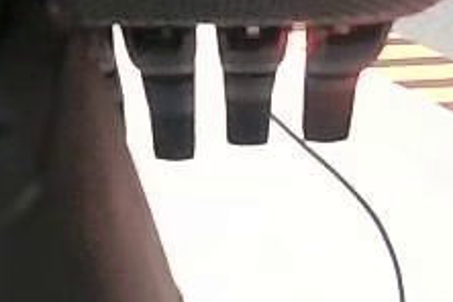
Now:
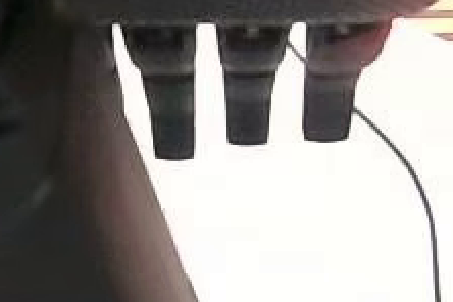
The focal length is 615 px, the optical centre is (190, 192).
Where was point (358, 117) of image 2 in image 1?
[325, 166]
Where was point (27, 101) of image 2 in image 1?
on the gripper
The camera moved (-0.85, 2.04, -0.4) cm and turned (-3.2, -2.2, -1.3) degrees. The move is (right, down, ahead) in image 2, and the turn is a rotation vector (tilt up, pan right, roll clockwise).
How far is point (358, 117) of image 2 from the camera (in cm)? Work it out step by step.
In image 1: (325, 166)
Lens distortion: small
Corrected for the turn = (325, 166) rotated by (3.2, 2.2, 1.3) degrees = (352, 134)
Disparity in y = 134 − 117 = 17 px
Pixels from centre = 134 − 192 = -58 px
Depth = (focal length × move down − pixels from centre × move ahead) / disparity = (615 × 2.04 − (-58) × (-0.4)) / 17 = (1254.6 − 23.2) / 17 = 1231.4 / 17 = 72.4 cm
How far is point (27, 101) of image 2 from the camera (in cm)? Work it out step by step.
In image 1: it moves with the camera, so can't triangulate
Depth ≈ 6.7 cm
